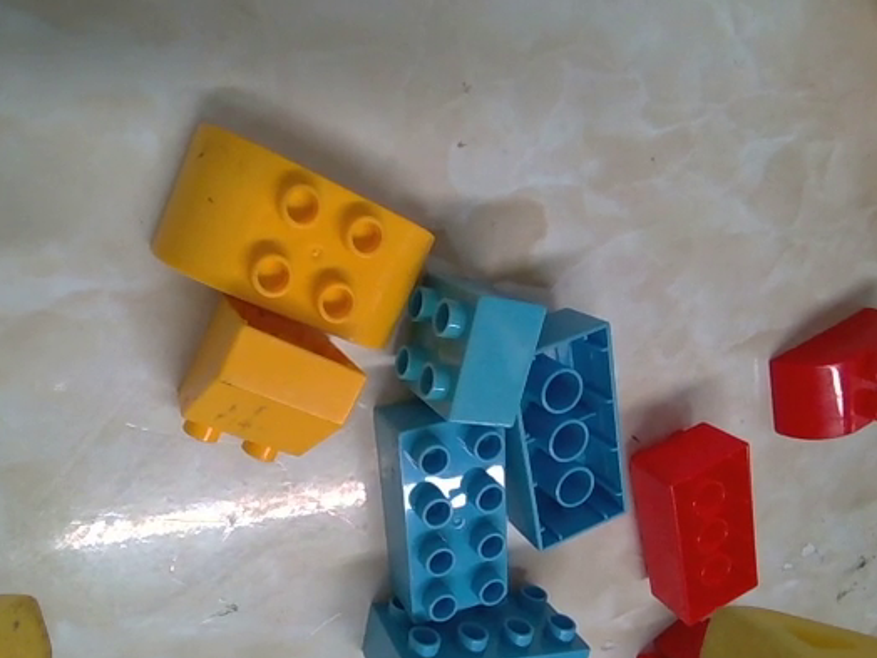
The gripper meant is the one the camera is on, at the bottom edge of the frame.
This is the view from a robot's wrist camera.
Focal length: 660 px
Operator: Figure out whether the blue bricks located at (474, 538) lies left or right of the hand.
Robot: right
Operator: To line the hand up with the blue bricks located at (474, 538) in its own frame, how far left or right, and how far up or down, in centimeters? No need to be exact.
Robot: right: 3, down: 5
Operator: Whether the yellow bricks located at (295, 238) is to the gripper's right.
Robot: No
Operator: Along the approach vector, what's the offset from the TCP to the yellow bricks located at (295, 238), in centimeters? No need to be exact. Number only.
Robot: 8
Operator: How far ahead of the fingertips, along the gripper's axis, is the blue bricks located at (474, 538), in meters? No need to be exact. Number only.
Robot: 0.08
